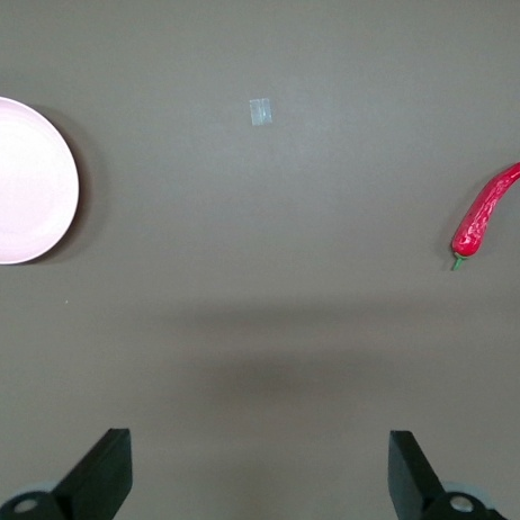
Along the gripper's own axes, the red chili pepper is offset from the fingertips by 0.23 m to the right, 0.08 m up and 0.37 m forward.
